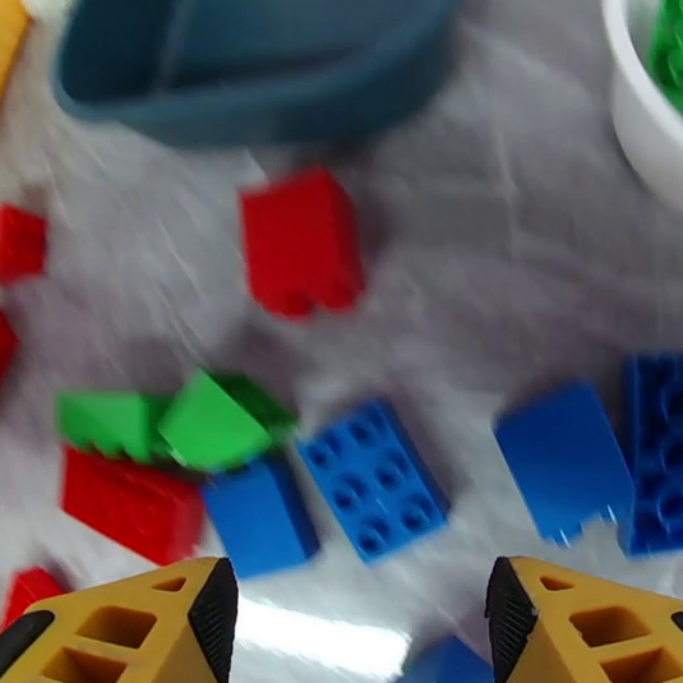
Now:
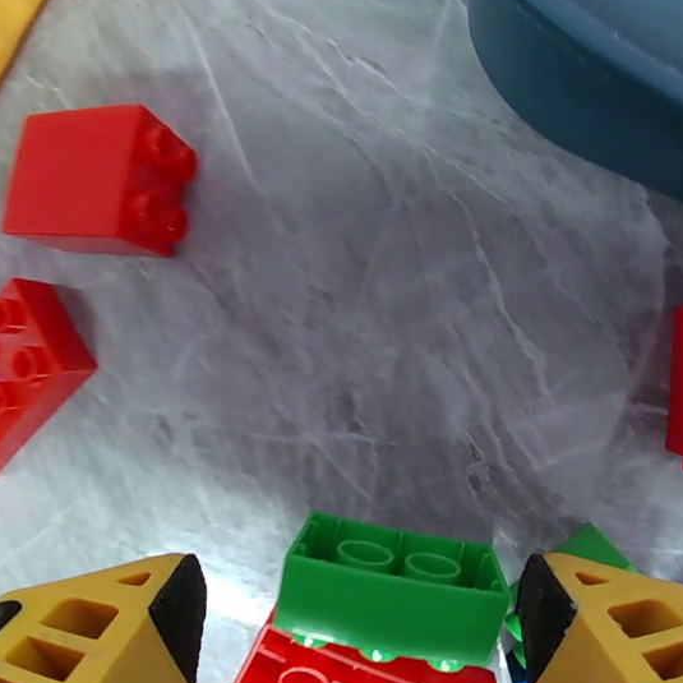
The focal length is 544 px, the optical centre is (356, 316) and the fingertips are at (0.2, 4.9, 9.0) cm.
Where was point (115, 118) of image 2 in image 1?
out of view
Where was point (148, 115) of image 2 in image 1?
[8, 206]
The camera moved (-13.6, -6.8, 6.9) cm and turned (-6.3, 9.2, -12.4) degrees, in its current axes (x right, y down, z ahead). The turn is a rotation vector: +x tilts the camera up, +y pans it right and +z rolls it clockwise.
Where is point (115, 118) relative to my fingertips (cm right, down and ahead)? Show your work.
Match in image 1: out of view, so can't triangulate
Estimated depth ≈ 10.9 cm
Right of the camera ≈ -5.6 cm
Down from the camera ≈ -4.6 cm
From the fingertips = (right, down, depth) − fingertips = (-5.6, -4.6, 10.9) − (0.2, 4.9, 9.0) = (-5.8, -9.5, 1.9) cm
Is that point where the fingertips would close? no
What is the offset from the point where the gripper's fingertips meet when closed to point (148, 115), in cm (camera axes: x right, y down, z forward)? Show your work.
Match in image 1: (8, 206)
Lens distortion: too large to triangulate
Estimated depth ≈ 11.2 cm
Right of the camera ≈ -4.8 cm
Down from the camera ≈ -4.6 cm
From the fingertips = (right, down, depth) − fingertips = (-4.8, -4.6, 11.2) − (0.2, 4.9, 9.0) = (-5.0, -9.5, 2.2) cm
Is that point where the fingertips would close? no
